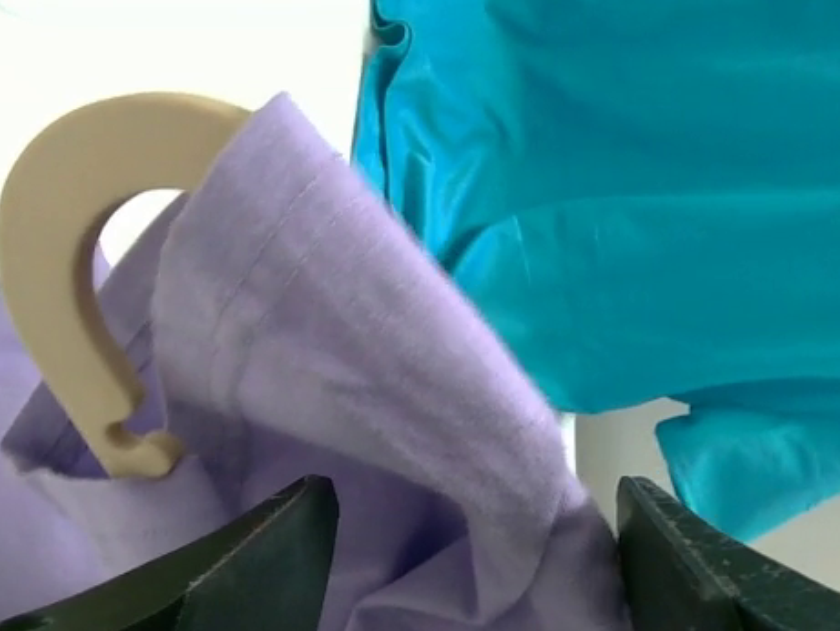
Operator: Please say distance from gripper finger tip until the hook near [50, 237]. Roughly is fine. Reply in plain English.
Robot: I estimate 90 mm.
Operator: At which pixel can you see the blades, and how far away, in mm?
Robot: I can't see the blades here.
